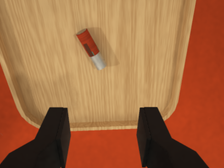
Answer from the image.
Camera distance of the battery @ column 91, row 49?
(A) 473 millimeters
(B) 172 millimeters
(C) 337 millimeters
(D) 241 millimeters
(D)
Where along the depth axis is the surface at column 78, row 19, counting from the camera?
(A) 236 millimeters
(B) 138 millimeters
(A)
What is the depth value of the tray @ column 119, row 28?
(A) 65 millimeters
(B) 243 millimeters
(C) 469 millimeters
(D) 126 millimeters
(B)
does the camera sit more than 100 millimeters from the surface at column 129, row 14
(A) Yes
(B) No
(A)
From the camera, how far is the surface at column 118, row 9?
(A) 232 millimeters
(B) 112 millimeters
(A)
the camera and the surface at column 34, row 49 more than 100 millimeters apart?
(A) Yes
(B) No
(A)
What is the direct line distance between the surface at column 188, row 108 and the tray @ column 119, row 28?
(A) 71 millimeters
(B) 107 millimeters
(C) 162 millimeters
(C)
